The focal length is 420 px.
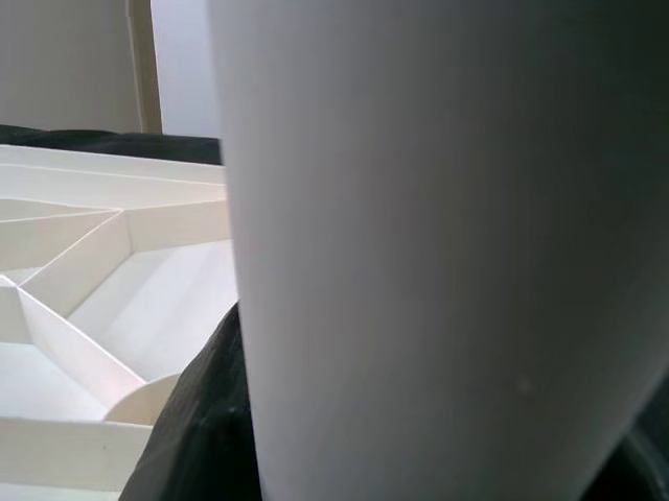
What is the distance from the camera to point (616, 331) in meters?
0.05

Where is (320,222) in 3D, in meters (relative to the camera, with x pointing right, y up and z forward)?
(-0.002, 0.003, 0.049)

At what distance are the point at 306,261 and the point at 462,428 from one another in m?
0.03

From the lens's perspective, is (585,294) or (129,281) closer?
(585,294)

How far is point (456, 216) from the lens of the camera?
45 mm

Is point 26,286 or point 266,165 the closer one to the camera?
point 266,165

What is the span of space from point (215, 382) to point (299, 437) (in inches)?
0.62

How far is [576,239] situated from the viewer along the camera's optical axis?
4.5 cm

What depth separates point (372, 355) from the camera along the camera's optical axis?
52mm

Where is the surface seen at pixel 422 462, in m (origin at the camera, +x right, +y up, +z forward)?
(0.012, -0.029, 0.057)

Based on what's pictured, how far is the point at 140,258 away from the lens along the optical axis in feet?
1.26

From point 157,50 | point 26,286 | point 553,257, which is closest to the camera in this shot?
point 553,257

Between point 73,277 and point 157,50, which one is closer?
point 73,277

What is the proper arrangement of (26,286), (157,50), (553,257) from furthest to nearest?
(157,50)
(26,286)
(553,257)

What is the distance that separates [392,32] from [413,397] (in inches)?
1.64

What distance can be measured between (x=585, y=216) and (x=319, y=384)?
37mm

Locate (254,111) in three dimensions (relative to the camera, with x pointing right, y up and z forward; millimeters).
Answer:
(-9, 16, 49)

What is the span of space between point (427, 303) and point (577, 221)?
0.71 inches

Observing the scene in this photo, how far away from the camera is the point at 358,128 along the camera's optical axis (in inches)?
1.72

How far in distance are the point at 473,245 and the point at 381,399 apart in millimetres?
23

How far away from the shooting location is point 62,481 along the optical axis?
200 millimetres

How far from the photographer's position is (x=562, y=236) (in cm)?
4.5

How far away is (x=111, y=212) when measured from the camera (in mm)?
365
